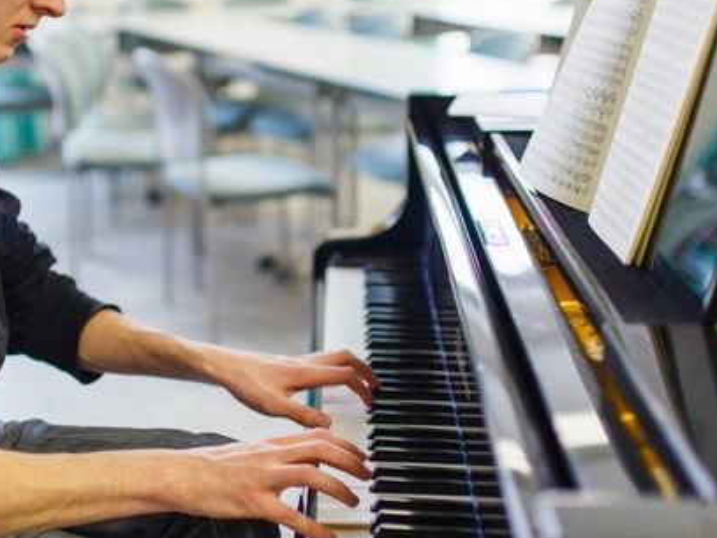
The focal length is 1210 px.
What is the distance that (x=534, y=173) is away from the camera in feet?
4.77

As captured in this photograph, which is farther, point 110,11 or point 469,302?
point 110,11

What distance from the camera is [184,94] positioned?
3.46 metres

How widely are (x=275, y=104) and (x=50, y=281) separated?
11.6 feet

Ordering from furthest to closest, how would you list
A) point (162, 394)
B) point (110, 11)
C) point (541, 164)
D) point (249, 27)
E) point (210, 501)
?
point (110, 11) → point (249, 27) → point (162, 394) → point (541, 164) → point (210, 501)

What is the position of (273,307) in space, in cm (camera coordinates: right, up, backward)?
(-28, -13, -398)

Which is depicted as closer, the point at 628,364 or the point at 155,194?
the point at 628,364

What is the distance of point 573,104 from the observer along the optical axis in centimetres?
139

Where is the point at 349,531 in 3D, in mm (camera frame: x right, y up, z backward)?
(-9, -254, -1192)

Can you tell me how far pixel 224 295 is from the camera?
4.10 metres

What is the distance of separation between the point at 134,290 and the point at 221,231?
2.74 ft

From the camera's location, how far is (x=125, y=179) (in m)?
5.85

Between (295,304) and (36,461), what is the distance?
291cm

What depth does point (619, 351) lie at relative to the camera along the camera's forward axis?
3.18 ft

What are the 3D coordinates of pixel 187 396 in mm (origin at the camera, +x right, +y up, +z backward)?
(-463, -344, -3280)

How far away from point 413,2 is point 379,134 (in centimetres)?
143

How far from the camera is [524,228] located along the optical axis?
1.39 m

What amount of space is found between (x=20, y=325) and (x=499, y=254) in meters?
0.69

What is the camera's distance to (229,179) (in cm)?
364

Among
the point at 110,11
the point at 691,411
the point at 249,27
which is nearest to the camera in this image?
the point at 691,411

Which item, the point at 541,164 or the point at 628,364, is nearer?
the point at 628,364

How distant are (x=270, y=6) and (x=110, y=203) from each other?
2049 millimetres

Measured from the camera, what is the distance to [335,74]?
3.70 m
